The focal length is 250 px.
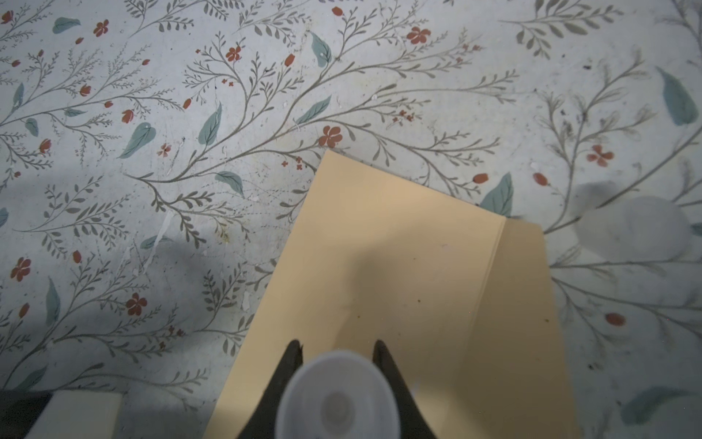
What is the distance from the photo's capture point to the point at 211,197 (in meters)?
0.168

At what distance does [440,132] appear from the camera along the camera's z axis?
15.2 cm

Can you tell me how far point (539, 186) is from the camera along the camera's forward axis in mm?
136

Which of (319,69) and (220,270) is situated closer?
(220,270)

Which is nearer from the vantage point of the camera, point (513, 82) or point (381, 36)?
point (513, 82)

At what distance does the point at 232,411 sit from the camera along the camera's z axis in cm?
13.5

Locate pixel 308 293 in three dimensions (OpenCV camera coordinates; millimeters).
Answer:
(-17, 43, 141)

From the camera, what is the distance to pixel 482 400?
118mm

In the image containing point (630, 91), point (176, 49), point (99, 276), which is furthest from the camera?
point (176, 49)

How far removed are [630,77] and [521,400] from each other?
0.176 meters

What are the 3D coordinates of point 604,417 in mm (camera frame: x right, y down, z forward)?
(121, 86, 111)

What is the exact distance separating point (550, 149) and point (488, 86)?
5.0cm

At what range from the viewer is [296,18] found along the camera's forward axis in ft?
0.621

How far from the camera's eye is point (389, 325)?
0.433 feet

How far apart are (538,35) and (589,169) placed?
3.37 inches

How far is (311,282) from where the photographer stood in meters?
0.142

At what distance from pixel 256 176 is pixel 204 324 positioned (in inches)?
3.61

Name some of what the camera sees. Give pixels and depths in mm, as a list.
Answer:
- white glue stick (338,395): 68 mm
- envelope (399,266): 137 mm
